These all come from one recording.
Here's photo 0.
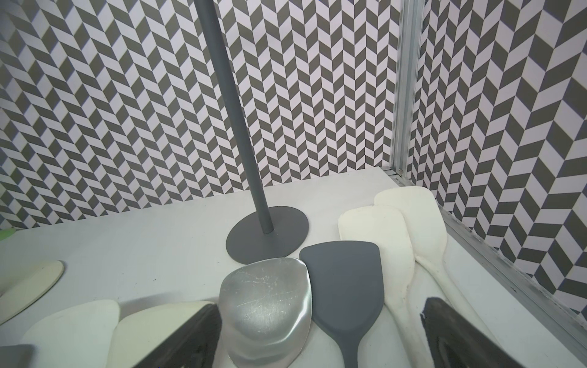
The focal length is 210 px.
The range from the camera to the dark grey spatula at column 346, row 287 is 0.197 m.
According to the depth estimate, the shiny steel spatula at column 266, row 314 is 0.185 m from the camera.
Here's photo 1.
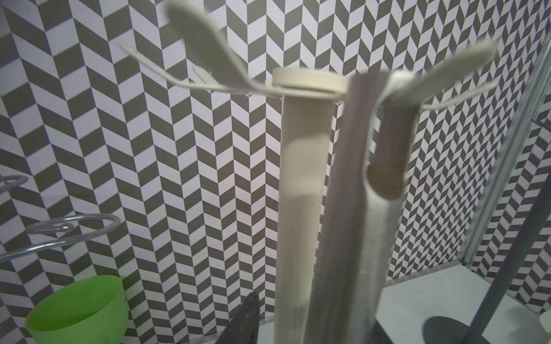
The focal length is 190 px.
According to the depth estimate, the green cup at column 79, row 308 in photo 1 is 0.288 m from the camera.
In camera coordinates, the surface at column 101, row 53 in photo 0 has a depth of 0.360 m.
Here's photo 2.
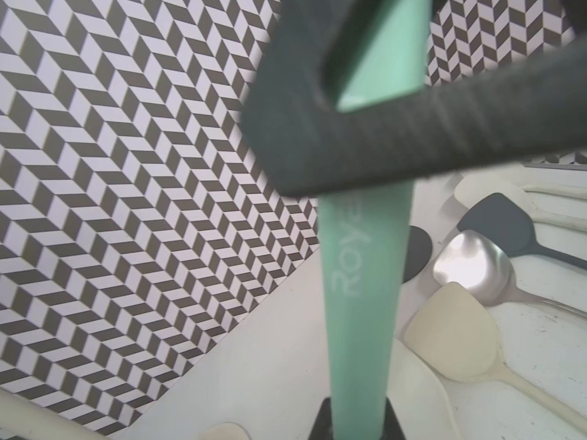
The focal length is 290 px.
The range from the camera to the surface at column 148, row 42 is 0.443 m.
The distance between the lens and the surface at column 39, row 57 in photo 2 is 0.401 m.
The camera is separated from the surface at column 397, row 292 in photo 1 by 0.467 m.
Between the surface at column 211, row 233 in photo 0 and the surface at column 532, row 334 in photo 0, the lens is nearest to the surface at column 532, row 334 in photo 0.
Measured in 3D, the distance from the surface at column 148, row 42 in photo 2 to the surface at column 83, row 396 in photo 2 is 0.495 m.
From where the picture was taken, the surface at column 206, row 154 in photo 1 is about 0.306 m away.
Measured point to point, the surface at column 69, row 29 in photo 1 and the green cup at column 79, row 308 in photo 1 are 0.334 m apart.
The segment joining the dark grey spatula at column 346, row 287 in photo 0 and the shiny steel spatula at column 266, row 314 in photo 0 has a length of 0.077 m.
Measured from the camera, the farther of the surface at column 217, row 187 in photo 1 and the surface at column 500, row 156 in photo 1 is the surface at column 500, row 156 in photo 1.
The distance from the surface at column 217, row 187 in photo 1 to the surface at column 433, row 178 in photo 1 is 0.493 m.
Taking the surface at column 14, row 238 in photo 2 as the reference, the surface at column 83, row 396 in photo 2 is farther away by 0.064 m.
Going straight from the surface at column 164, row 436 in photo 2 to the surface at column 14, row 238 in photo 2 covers 0.312 m.
